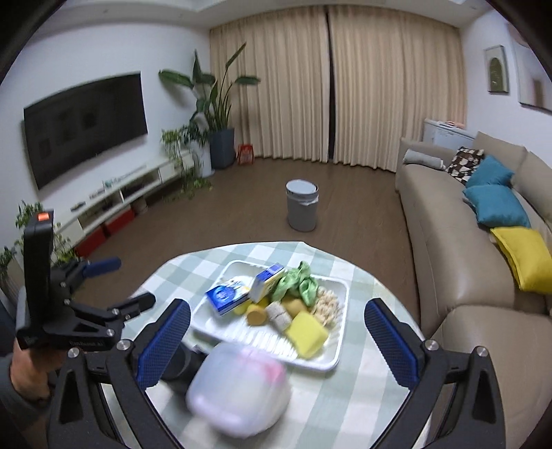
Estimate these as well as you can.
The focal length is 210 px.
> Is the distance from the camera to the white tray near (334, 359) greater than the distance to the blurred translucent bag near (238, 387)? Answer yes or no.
yes
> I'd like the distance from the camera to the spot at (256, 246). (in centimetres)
Depth: 58.0 centimetres.
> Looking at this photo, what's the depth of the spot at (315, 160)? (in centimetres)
It's 275.4 centimetres away.
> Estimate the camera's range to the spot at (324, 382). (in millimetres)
Its depth is about 279 millimetres.
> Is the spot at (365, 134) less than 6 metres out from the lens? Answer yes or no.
yes
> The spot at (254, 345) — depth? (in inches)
13.5 inches or so.
